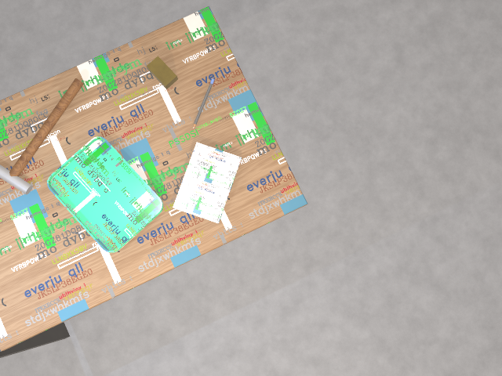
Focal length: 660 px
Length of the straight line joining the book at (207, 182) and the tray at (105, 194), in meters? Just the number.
0.26
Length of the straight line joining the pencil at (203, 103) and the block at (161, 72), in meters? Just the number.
0.13
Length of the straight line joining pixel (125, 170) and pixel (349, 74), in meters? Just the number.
1.07
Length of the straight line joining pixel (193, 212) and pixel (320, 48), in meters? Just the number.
1.04
